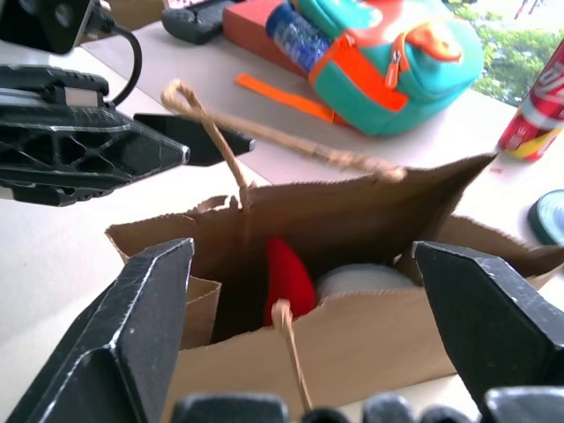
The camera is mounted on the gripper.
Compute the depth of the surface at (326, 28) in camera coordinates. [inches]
16.5 inches.
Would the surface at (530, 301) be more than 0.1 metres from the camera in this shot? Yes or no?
No
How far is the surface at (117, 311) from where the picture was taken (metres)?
It's roughly 0.062 metres from the lens.
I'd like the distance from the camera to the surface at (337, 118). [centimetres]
I'd say 46.9 centimetres.
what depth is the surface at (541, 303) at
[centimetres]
I'd estimate 6.4 centimetres.
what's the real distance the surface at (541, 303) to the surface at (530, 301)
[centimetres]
About 0.2 centimetres apart.
